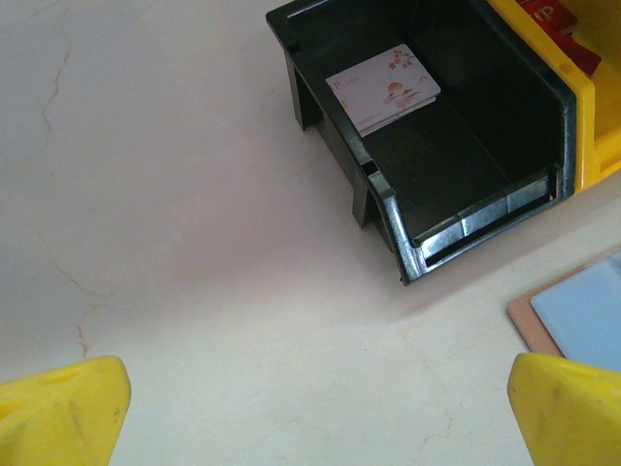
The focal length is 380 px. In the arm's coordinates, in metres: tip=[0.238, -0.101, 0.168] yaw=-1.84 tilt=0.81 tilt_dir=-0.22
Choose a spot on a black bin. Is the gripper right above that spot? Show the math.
Black bin: at (456, 223)
Spot straight below the gripper: (330, 374)
Offset right in the picture ≈ 0.073 m
Offset up in the picture ≈ 0.077 m
Picture right, in the arm's axes = (cos(yaw), sin(yaw)) = (cos(-1.84), sin(-1.84)) = (-0.266, -0.964)
Picture up, in the arm's axes = (-sin(yaw), cos(yaw)) = (0.964, -0.266)
Move = offset right × picture right + offset up × picture up = 0.073 × (-0.266, -0.964) + 0.077 × (0.964, -0.266) = (0.055, -0.091) m
Target = tip + move = (0.238, -0.101) + (0.055, -0.091) = (0.293, -0.192) m
Length of the move = √(0.055² + (-0.091)²) = 0.106 m
Lined up (within 0.02 m)? 0.106 ≥ 0.02, so no
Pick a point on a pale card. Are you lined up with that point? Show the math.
Pale card: at (383, 87)
Spot straight below the gripper: (330, 374)
Offset right in the picture ≈ 0.045 m
Offset up in the picture ≈ 0.201 m
Picture right, in the arm's axes = (cos(yaw), sin(yaw)) = (cos(-1.84), sin(-1.84)) = (-0.266, -0.964)
Picture up, in the arm's axes = (-sin(yaw), cos(yaw)) = (0.964, -0.266)
Move = offset right × picture right + offset up × picture up = 0.045 × (-0.266, -0.964) + 0.201 × (0.964, -0.266) = (0.182, -0.097) m
Target = tip + move = (0.238, -0.101) + (0.182, -0.097) = (0.420, -0.198) m
Length of the move = √(0.182² + (-0.097)²) = 0.206 m
Lined up (within 0.02 m)? 0.206 ≥ 0.02, so no
